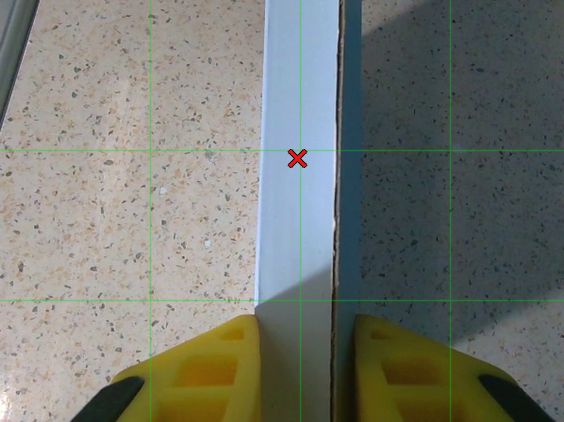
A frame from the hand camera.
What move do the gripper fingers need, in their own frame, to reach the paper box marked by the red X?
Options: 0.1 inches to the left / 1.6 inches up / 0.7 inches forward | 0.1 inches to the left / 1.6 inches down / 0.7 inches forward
0.1 inches to the left / 1.6 inches up / 0.7 inches forward
